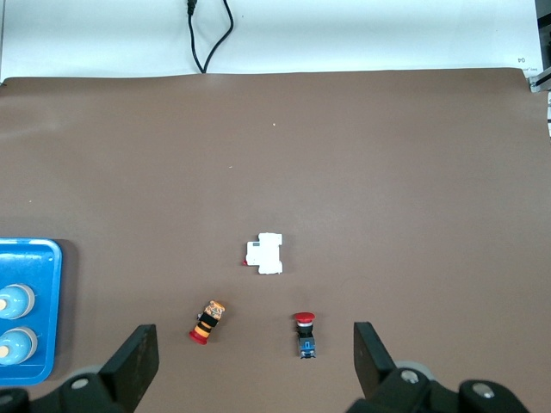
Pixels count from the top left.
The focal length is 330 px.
- the point at (242,58) camera distance: 71 centimeters.
- estimated depth of the point at (290,40): 71 centimeters.
- distance from the bells located at (15,302) to the point at (65,108): 39 centimeters.
- measured distance the point at (290,40) to the point at (242,58): 11 centimeters.
- the point at (365,20) depth estimate: 72 centimeters.
